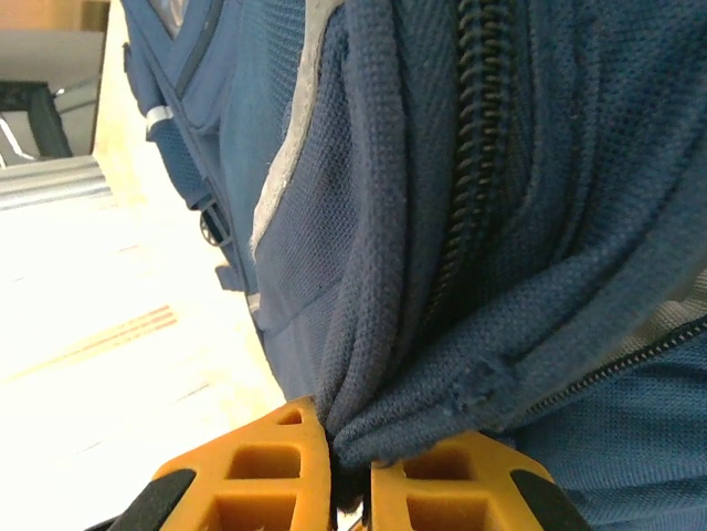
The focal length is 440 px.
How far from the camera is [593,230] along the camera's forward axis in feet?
0.208

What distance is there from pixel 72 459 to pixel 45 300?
0.199 meters

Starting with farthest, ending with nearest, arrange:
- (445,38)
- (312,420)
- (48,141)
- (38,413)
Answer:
(48,141), (38,413), (312,420), (445,38)

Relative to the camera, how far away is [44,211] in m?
0.590

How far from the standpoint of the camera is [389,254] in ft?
0.202

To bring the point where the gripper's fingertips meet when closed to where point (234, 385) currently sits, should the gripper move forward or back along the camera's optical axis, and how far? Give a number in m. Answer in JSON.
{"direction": "forward", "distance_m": 0.425}

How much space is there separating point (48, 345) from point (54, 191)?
0.217 m

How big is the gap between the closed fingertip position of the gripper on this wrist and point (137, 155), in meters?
0.511

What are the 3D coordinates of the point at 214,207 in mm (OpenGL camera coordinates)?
(-107, 44, -342)

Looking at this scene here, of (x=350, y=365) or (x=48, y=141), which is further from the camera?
(x=48, y=141)

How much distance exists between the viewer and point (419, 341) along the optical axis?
0.230 feet

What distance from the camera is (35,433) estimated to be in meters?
0.499

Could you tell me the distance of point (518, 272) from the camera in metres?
0.068

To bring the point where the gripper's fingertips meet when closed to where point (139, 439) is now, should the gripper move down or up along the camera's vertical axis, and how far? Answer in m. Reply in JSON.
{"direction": "down", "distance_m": 0.191}

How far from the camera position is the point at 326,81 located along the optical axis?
6.5 centimetres

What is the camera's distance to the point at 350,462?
0.065 meters

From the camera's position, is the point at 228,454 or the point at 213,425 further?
the point at 213,425

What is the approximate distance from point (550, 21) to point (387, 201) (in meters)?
0.034

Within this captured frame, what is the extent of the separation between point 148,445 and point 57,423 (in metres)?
0.107

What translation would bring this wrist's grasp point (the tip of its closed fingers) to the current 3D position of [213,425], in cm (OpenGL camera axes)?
(-19.1, -19.1, -50.7)

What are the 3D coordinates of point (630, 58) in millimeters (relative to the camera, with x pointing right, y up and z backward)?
(39, 29, -61)

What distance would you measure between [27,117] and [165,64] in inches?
94.28

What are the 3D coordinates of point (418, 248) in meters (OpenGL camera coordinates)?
(0.010, 0.002, -0.063)

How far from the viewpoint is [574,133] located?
0.064 meters

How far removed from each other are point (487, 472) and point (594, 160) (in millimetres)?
48

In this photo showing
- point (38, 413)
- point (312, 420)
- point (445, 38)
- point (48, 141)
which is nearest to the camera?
point (445, 38)

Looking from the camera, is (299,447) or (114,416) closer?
(299,447)
